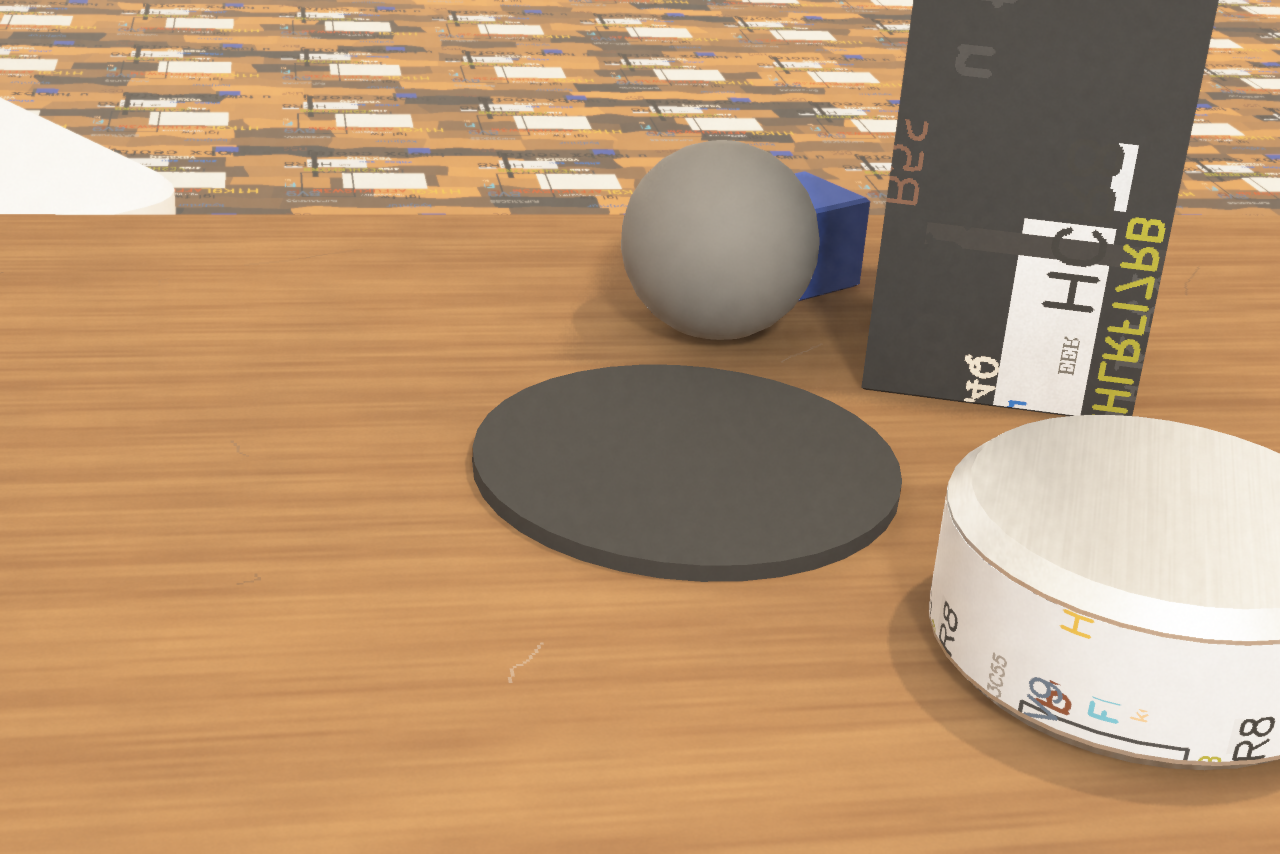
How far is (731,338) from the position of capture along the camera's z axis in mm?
494

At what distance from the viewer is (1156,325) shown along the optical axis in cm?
53.3

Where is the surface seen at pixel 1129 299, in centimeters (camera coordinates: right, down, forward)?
(12.1, -3.2, 45.7)

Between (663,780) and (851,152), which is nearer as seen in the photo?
(663,780)

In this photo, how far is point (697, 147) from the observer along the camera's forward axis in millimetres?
484

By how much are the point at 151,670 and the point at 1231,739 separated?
0.199 m

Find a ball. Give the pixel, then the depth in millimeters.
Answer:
(720, 240), 469 millimeters

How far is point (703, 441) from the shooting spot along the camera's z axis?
439mm

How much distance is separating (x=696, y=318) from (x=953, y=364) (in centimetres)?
6.7

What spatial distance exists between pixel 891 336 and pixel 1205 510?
0.422ft

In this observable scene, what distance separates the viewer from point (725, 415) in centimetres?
45.2

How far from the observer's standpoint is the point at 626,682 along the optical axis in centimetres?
35.4

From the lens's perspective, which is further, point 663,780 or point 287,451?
point 287,451

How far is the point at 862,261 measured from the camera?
0.540 metres

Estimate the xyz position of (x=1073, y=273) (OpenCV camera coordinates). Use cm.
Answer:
(10.7, -3.8, 45.7)

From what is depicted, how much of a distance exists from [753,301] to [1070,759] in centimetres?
17.3

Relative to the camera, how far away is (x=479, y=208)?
2.621 meters

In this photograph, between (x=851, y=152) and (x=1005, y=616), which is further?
(x=851, y=152)
